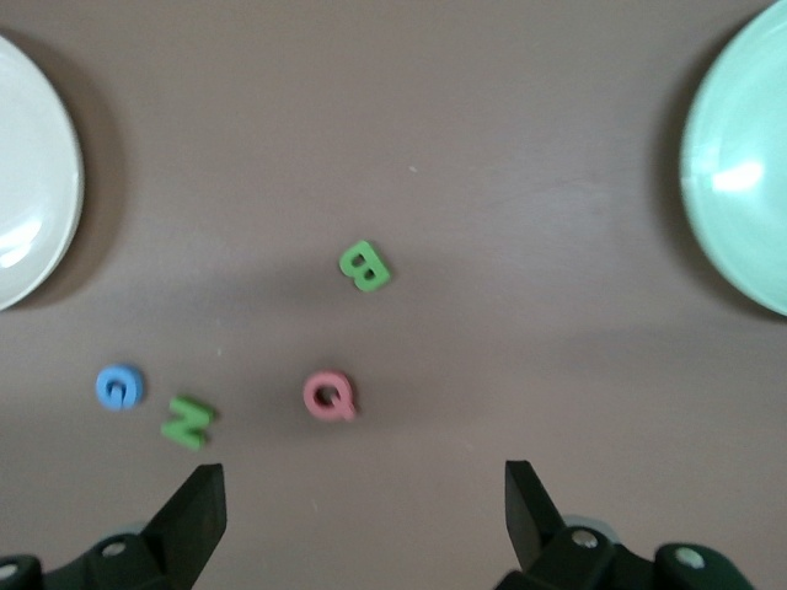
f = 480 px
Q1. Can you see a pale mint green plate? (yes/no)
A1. Yes.

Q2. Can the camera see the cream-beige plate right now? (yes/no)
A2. Yes.

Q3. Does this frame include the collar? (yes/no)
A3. No.

